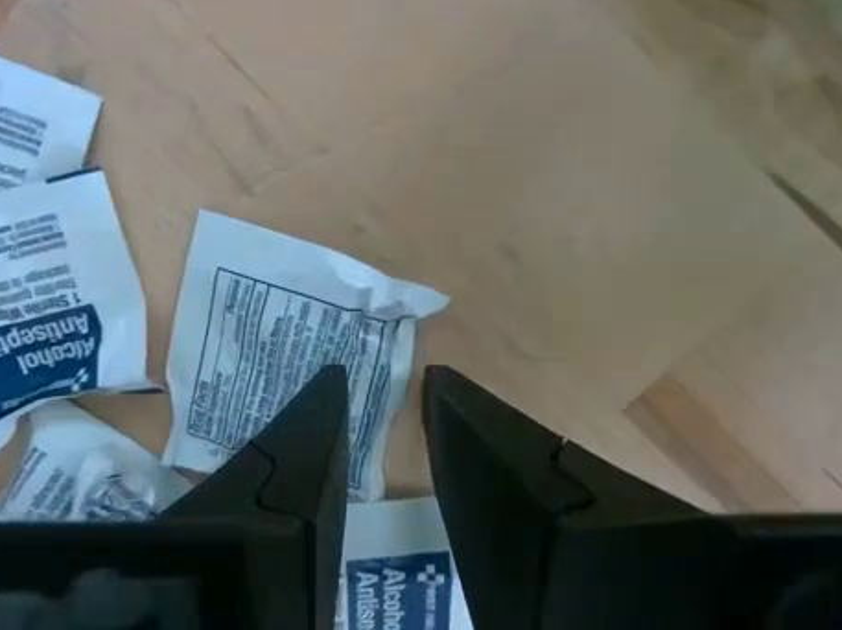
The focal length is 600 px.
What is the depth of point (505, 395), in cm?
11.4
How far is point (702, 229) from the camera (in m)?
0.10
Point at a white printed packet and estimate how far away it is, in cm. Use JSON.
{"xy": [282, 352], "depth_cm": 11.2}
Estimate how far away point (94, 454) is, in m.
0.12
